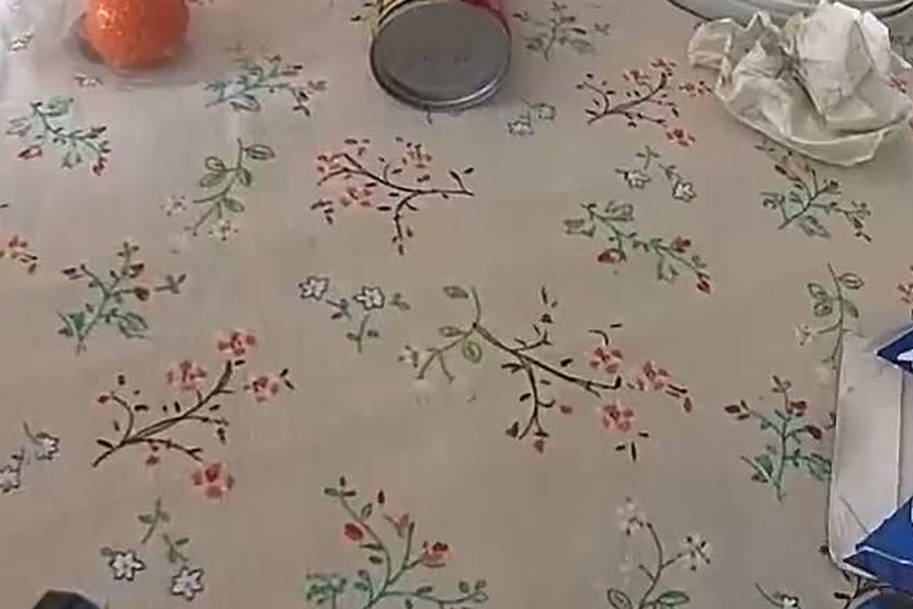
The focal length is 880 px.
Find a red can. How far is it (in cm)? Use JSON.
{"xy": [443, 26], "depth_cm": 29.1}
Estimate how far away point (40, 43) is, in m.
0.32
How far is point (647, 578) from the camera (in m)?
0.23
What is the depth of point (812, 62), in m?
0.29
